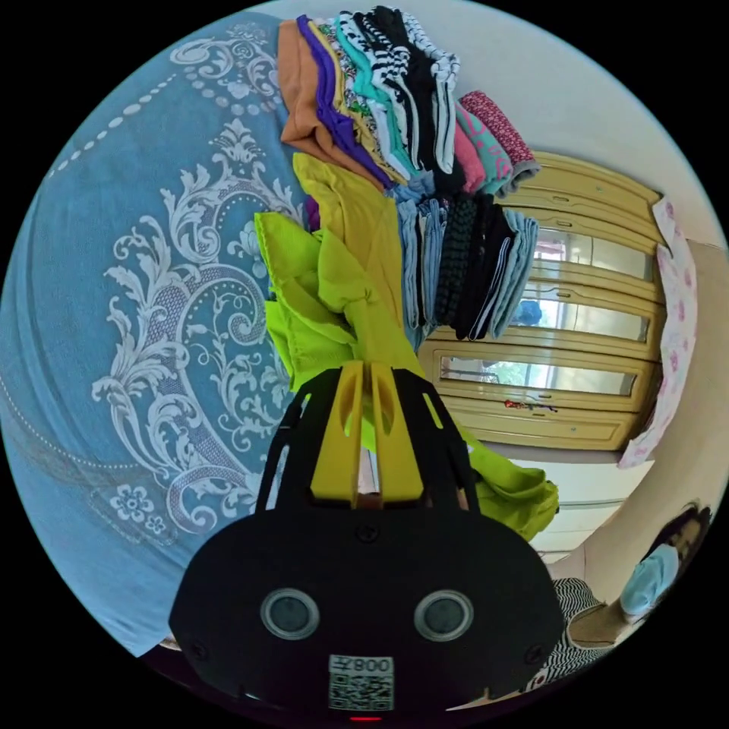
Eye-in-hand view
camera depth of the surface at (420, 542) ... 4 cm
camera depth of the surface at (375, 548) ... 4 cm
